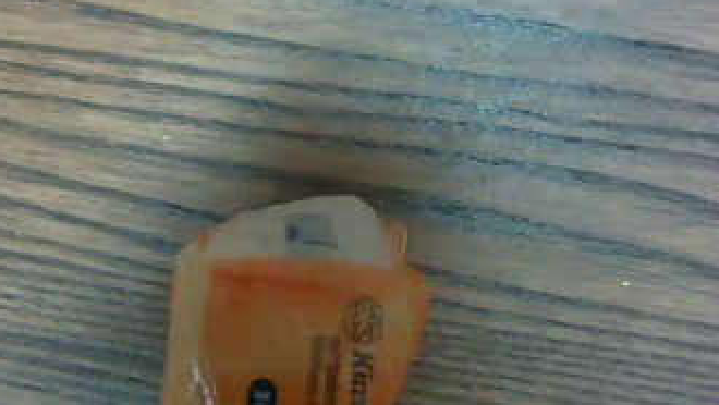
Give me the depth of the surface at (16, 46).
11.5 centimeters
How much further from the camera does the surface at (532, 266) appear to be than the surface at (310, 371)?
5.3 centimeters
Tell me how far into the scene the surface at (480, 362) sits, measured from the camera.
11.8 centimeters
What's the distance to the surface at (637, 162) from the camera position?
11.7 centimeters
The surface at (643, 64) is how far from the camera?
11.7 centimeters
